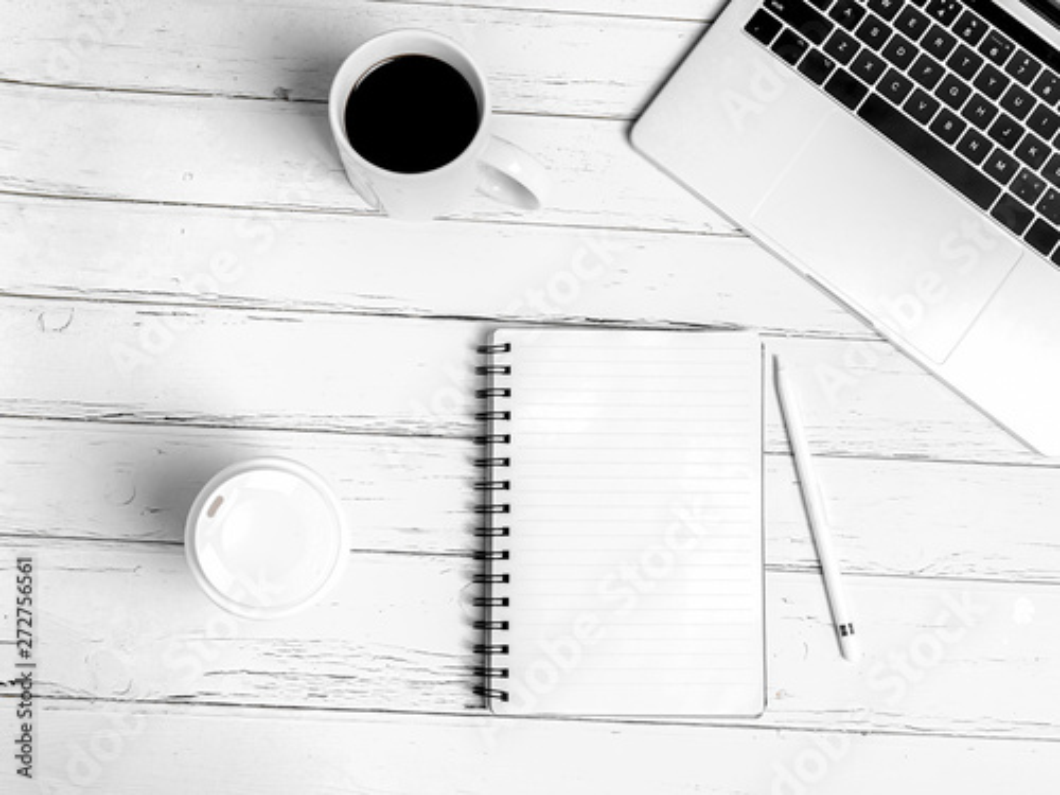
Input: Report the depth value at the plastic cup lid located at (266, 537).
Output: 31.3 inches
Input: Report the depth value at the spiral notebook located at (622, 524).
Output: 33.4 inches
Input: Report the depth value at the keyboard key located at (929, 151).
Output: 33.4 inches
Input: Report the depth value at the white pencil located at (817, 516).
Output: 33.8 inches
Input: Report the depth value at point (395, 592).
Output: 33.6 inches
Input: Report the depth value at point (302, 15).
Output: 34.6 inches
